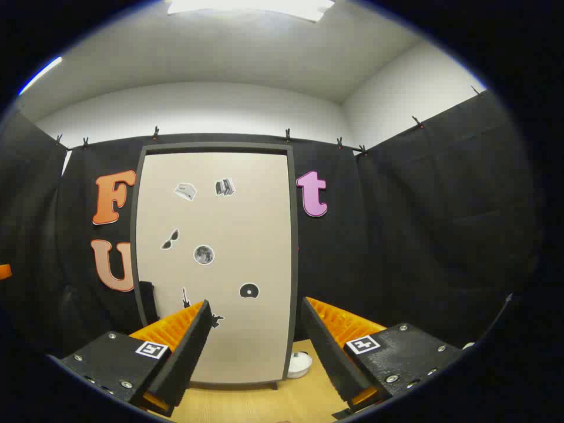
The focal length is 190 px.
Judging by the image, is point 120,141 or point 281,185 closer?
point 281,185

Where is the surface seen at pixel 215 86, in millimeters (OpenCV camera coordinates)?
(-557, -1357, 1333)

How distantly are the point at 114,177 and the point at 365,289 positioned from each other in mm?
1814

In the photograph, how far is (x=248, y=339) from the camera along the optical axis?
37.5 centimetres

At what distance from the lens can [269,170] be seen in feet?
1.509

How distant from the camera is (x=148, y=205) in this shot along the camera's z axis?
0.362 metres

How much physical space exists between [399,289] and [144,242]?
1303 millimetres

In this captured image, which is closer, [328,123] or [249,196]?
[249,196]

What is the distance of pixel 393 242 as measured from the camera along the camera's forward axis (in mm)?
1041

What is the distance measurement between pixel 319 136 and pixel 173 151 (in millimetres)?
1529

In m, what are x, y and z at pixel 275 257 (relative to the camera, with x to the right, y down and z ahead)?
(-0.014, 0.120, 0.426)

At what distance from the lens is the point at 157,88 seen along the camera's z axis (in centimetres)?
109.1

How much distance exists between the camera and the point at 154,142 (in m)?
0.857

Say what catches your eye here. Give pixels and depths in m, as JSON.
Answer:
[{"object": "black handle", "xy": [145, 299], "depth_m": 0.298}, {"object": "cabinet", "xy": [215, 264], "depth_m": 0.385}]

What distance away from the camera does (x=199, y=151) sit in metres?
0.421

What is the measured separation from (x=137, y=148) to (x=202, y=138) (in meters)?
0.417

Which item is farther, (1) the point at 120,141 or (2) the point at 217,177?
(1) the point at 120,141

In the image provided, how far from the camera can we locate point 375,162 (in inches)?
47.01
